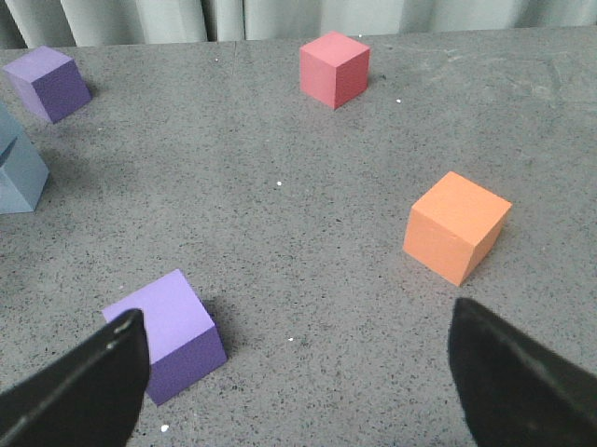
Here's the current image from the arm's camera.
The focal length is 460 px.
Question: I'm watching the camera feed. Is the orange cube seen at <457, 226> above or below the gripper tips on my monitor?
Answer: Above.

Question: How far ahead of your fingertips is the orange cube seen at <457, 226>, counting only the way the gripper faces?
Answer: 24.4 centimetres.

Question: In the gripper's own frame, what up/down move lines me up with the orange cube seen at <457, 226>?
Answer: Down 6.9 centimetres.

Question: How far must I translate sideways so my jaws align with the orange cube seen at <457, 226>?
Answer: Right 12.5 centimetres.

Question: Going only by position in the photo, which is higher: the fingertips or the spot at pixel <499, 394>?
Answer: The fingertips.

